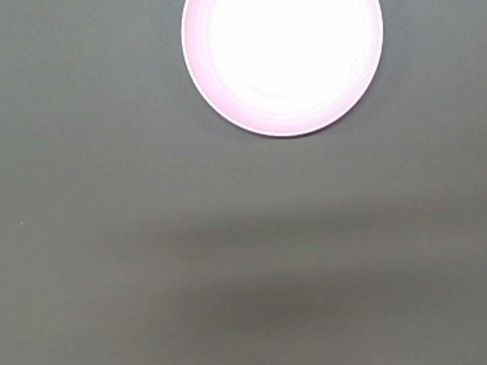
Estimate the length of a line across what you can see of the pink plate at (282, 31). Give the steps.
Physical size ≈ 19.9 cm
Edge pixels: (181, 31), (383, 31)
Apparent size = 383 − 181 = 202 px
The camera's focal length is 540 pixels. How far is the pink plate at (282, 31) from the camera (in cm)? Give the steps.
Distance = focal length × physical size / apparent size = 540 × 19.9 / 202 = 53.2 cm
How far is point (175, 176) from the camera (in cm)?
57.9
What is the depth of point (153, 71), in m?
0.559
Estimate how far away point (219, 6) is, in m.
0.536
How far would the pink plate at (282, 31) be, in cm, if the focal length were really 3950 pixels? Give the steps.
Distance = focal length × physical size / apparent size = 3950 × 19.9 / 202 = 389.1 cm
